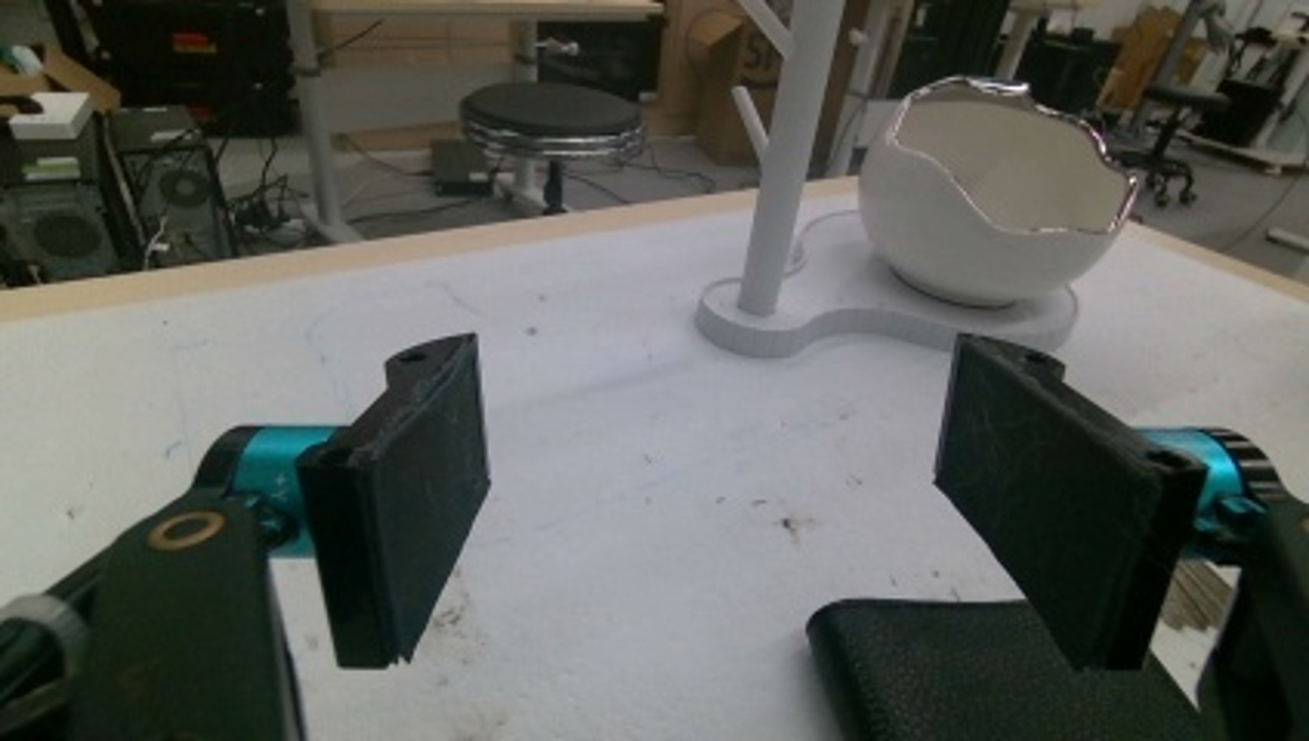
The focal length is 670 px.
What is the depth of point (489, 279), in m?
0.36
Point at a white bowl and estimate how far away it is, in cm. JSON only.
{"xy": [998, 192], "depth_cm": 40.6}
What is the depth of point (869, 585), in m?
0.22
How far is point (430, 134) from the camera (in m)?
2.28
